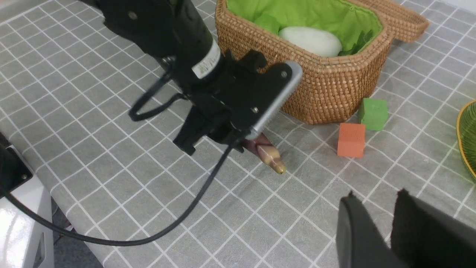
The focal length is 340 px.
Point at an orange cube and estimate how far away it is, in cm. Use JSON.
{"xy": [351, 139], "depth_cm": 48.1}
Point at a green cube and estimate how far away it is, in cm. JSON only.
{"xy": [373, 113], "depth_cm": 50.8}
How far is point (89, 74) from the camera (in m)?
0.644
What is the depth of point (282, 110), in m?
0.560
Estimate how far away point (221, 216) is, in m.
0.452
